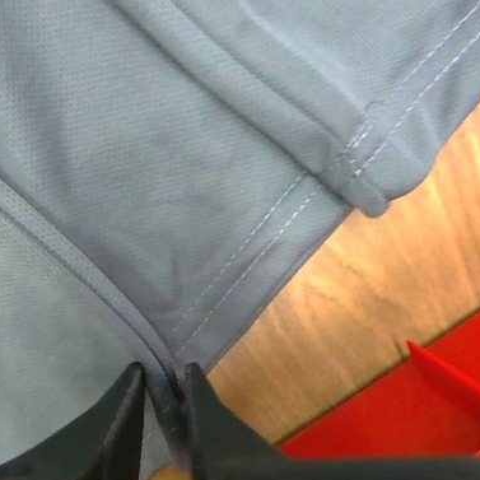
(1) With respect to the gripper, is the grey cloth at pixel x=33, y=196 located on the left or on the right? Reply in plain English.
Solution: The grey cloth? left.
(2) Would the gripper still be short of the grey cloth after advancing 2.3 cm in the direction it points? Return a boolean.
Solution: true
